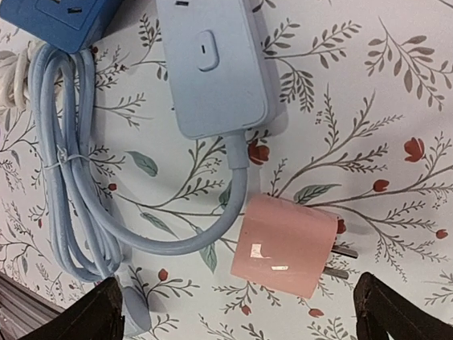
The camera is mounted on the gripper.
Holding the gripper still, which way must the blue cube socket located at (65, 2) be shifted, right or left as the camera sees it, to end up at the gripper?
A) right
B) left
A
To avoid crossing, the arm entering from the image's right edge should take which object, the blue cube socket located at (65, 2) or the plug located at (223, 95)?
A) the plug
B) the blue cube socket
A
